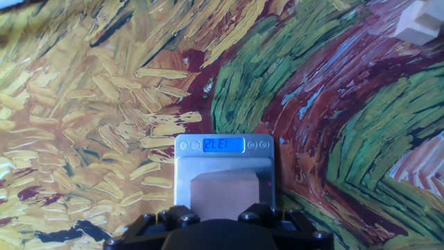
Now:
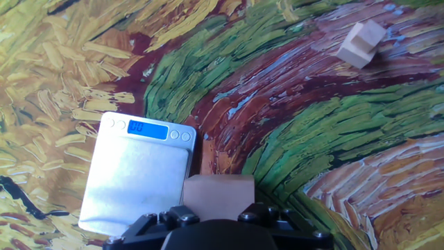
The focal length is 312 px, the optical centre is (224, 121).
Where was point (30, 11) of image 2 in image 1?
[72, 47]
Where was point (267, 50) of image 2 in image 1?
[325, 42]
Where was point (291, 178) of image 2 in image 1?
[375, 166]
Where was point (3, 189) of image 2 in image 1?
[83, 233]
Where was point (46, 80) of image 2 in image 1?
[104, 115]
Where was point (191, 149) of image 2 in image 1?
[272, 156]
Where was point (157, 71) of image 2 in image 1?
[218, 84]
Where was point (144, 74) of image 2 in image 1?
[205, 90]
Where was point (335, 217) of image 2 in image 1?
[425, 194]
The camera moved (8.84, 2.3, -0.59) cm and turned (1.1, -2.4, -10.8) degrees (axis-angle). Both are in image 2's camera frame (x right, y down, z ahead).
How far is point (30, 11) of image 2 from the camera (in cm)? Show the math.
Match in image 1: (72, 47)
Lens distortion: small
Corrected for the turn = (72, 47) rotated by (-1.1, 2.4, 10.8) degrees = (104, 29)
Shift in x = 104 - 30 = 74 px
Pixels from centre = 104 - 224 = -120 px
Depth = (focal length * move right - pixels from centre * move ahead) / shift = (312 * 8.84 - (-120) * (-0.59)) / 74 = (2758.08 - 70.8) / 74 = 2687.28 / 74 = 36.3 cm
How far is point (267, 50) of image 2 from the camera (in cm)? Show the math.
Match in image 1: (325, 42)
Lens distortion: small
Corrected for the turn = (325, 42) rotated by (-1.1, 2.4, 10.8) degrees = (352, 69)
Shift in x = 352 - 267 = 85 px
Pixels from centre = 352 - 224 = 128 px
Depth = (focal length * move right - pixels from centre * move ahead) / shift = (312 * 8.84 - 128 * (-0.59)) / 85 = (2758.08 - (-75.52)) / 85 = 2833.6 / 85 = 33.3 cm
